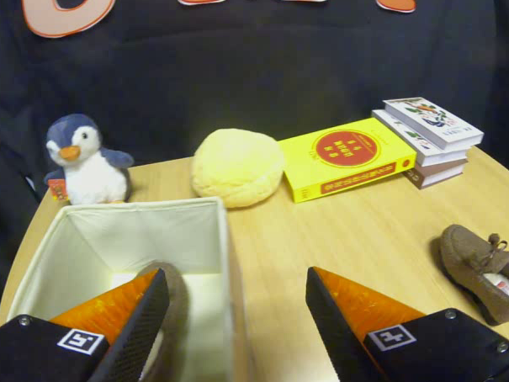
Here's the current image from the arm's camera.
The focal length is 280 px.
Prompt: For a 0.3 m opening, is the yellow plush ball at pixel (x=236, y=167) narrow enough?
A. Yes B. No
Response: A

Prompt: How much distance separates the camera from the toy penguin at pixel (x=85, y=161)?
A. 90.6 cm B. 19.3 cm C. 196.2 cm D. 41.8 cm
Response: D

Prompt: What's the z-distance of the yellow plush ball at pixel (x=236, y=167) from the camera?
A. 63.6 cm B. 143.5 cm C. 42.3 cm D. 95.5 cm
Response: C

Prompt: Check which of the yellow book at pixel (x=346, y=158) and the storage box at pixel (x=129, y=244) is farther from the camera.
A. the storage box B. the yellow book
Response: B

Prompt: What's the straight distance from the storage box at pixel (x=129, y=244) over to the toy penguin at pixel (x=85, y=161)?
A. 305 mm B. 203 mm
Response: B

